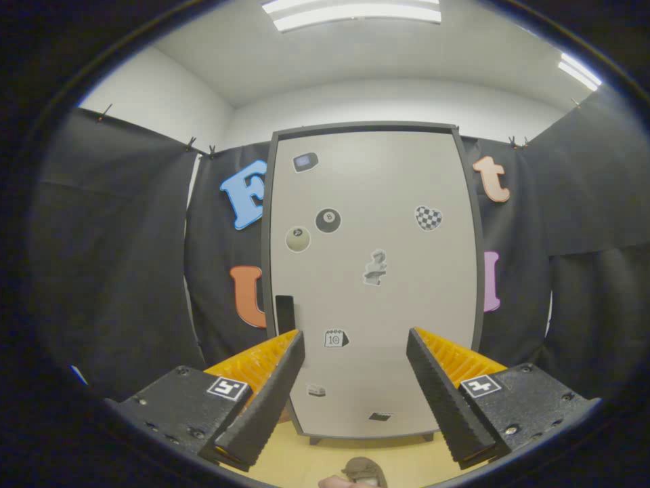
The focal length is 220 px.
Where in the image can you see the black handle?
[285, 314]

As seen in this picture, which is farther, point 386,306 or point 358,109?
point 358,109

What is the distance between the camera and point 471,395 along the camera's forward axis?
0.161 ft

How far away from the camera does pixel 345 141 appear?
0.38m

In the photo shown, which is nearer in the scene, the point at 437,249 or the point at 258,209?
the point at 437,249

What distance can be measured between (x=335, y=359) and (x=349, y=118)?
1.55 m

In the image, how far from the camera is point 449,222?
326mm

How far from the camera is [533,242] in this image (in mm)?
732

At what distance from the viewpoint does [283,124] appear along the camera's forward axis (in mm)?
1428

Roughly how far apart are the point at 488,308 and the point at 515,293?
0.619 ft

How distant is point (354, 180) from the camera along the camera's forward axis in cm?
36.5

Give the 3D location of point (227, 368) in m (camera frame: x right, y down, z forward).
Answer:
(-0.051, 0.069, 0.086)

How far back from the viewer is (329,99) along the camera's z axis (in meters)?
1.38

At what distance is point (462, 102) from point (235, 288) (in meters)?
2.06

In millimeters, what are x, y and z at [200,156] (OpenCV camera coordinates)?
(-794, -627, 1124)

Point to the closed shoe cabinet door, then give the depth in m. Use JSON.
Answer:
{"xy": [377, 271], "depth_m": 0.339}

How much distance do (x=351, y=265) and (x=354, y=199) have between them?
0.410 feet

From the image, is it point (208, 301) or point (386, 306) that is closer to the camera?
point (386, 306)

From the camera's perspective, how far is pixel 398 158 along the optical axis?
1.168 ft
